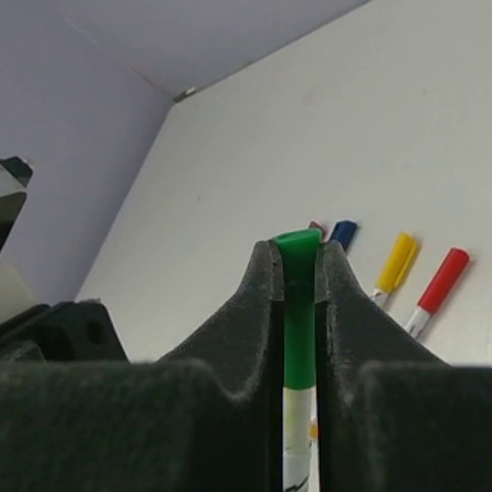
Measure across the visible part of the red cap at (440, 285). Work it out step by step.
Real size: about 4.1 cm
Opposite edges: (425, 310), (462, 251)
Size in pixels = sqrt((462 - 425)^2 + (310 - 251)^2) = 70 px
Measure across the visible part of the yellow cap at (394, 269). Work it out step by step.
Real size: about 3.9 cm
Opposite edges: (385, 290), (411, 236)
Size in pixels = sqrt((411 - 385)^2 + (290 - 236)^2) = 60 px
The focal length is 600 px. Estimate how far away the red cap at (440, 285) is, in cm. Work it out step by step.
Depth = focal length * real size / size in pixels = 600 * 4.1 / 70 = 35.1 cm
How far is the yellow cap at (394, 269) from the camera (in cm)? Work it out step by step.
Depth = focal length * real size / size in pixels = 600 * 3.9 / 60 = 39.0 cm
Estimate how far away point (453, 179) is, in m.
0.406
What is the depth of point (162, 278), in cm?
64.5
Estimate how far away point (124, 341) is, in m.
0.634
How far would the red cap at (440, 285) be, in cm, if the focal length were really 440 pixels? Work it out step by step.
Depth = focal length * real size / size in pixels = 440 * 4.1 / 70 = 25.8 cm
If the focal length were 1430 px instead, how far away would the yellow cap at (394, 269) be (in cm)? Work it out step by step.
Depth = focal length * real size / size in pixels = 1430 * 3.9 / 60 = 93.0 cm
